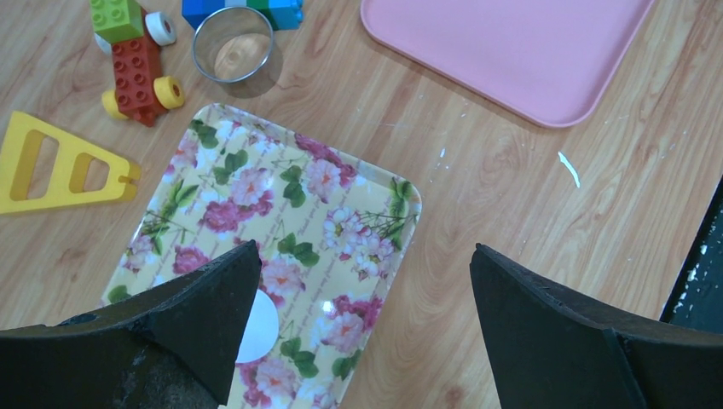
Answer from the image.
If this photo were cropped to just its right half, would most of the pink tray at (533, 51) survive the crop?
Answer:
yes
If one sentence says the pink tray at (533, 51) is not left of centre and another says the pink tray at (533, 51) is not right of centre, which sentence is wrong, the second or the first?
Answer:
the second
